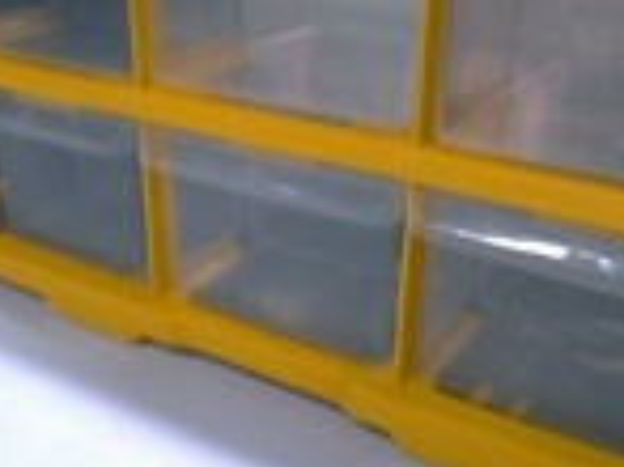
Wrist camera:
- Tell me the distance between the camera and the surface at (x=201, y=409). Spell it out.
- thirty-seven centimetres
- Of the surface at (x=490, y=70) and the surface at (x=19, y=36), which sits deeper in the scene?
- the surface at (x=19, y=36)
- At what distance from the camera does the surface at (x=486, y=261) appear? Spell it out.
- thirty-one centimetres
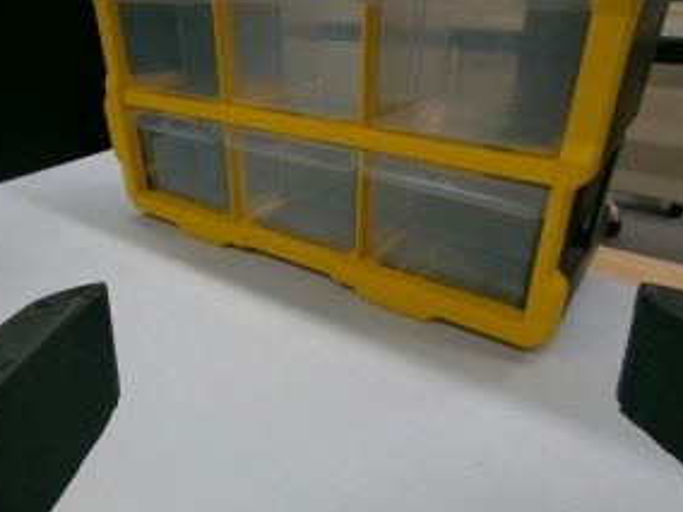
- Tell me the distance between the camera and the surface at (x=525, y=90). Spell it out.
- twenty-seven centimetres
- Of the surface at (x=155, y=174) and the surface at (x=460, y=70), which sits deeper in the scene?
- the surface at (x=155, y=174)
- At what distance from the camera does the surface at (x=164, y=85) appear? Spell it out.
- forty-two centimetres
